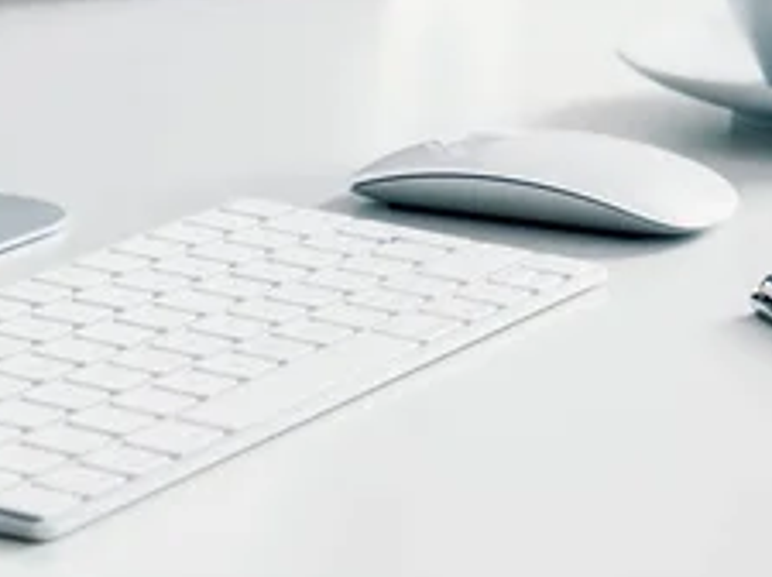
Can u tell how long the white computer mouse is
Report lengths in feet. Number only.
0.4
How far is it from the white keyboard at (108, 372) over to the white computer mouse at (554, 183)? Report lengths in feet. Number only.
0.7
